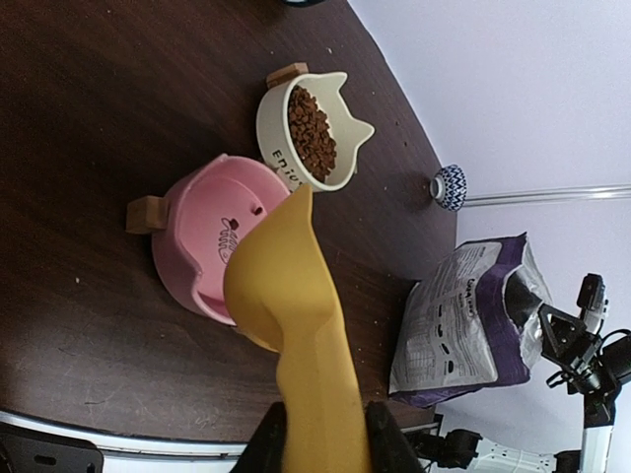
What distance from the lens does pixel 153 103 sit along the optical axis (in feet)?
0.75

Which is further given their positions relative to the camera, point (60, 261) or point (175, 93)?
point (175, 93)

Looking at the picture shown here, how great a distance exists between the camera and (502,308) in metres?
0.35

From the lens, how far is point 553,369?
0.73 meters

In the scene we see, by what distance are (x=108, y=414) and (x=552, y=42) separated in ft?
2.89

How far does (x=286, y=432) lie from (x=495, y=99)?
83.0 centimetres

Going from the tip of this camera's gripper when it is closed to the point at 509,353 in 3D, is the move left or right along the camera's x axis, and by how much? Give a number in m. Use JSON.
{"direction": "right", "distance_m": 0.221}

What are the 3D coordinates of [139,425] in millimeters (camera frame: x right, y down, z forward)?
(-143, 138, 205)

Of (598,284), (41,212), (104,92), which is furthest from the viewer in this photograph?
(598,284)

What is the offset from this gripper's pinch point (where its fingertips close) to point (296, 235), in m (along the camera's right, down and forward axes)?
(-0.012, -0.058, 0.035)

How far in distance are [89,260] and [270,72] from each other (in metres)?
0.28

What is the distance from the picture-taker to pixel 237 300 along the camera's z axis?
126 mm

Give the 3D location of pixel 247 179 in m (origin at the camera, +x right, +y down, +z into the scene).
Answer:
(-0.064, -0.056, 0.270)

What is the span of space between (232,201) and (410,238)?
469 millimetres

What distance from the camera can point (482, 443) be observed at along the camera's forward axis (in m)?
0.58

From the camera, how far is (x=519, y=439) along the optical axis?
2.324 feet

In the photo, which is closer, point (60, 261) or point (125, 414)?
point (60, 261)

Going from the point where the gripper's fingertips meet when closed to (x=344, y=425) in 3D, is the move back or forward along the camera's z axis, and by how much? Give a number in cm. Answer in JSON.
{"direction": "back", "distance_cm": 1.8}

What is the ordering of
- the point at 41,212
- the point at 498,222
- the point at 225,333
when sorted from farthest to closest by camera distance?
the point at 498,222 > the point at 225,333 > the point at 41,212

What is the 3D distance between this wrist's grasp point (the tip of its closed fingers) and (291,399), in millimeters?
17

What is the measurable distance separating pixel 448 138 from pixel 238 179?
2.444 ft

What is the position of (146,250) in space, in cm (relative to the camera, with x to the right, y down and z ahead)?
(-13.4, 0.3, 22.7)

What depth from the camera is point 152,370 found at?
0.730 ft

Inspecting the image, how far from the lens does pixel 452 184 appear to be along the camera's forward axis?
0.72 m

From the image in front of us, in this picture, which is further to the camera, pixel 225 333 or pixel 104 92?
pixel 225 333

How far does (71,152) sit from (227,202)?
0.13 m

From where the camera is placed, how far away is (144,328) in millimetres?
221
